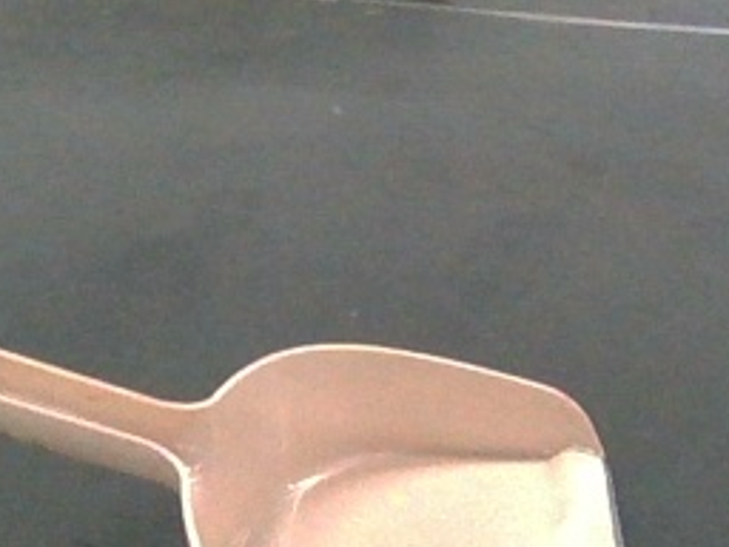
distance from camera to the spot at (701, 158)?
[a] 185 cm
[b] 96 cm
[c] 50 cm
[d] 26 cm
b
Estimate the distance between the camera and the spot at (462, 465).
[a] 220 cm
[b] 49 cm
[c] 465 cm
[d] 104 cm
b
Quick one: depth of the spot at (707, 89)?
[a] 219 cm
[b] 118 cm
b
